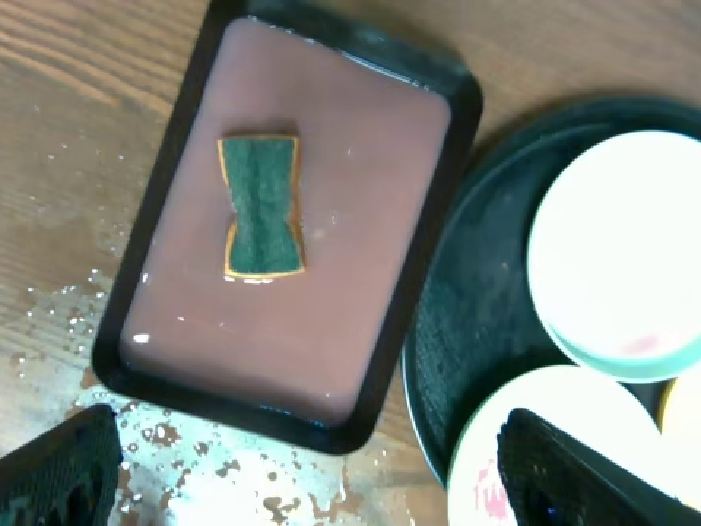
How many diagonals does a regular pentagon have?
A regular pentagon has five diagonals.

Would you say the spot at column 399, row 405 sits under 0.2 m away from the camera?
no

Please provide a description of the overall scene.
A black rectangular tray filled with cloudy pinkish liquid rests on a wooden surface, with a green and orange-yellow sponge in it. To the right, a dark round tray holds several pale dishes, some with pinkish stains. Water droplets are scattered on the wood, and dark gripper fingers are visible at the lower edges.

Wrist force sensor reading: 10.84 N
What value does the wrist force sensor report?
10.84 N

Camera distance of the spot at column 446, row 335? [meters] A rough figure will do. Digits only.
0.36

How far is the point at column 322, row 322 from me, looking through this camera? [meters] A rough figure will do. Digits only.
0.34

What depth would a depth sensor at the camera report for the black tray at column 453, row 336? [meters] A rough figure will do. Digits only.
0.36

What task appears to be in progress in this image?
Washing dishes

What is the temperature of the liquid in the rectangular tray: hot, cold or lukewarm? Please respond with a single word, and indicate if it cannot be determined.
Unknown

